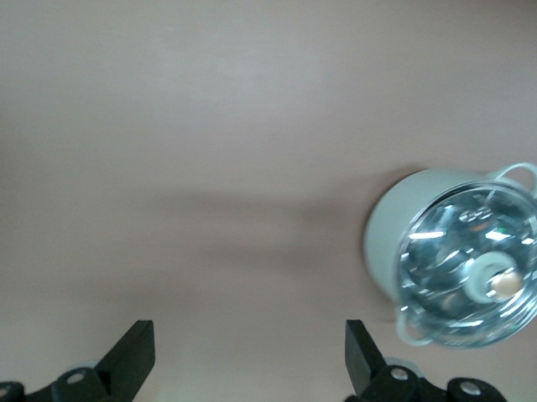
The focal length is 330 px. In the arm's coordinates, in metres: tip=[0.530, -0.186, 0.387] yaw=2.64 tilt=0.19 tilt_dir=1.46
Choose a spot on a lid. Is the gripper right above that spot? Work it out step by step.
Lid: pixel (466, 271)
Going straight down, the gripper lands at: (247, 182)
Offset right in the image ~ 0.289 m
Offset up in the image ~ -0.104 m
Image right, in the arm's axes = (cos(yaw), sin(yaw)) = (cos(2.64), sin(2.64)) = (-0.877, 0.481)
Image up, in the arm's axes = (-sin(yaw), cos(yaw)) = (-0.481, -0.877)
Move = offset right * image right + offset up * image up = 0.289 * (-0.877, 0.481) + (-0.104) * (-0.481, -0.877) = (-0.203, 0.230) m
New position = tip + move = (0.530, -0.186) + (-0.203, 0.230) = (0.327, 0.044) m
Length of the move = sqrt((-0.203)**2 + 0.230**2) = 0.307 m
Lined up (within 0.02 m)? 0.307 >= 0.02, so no
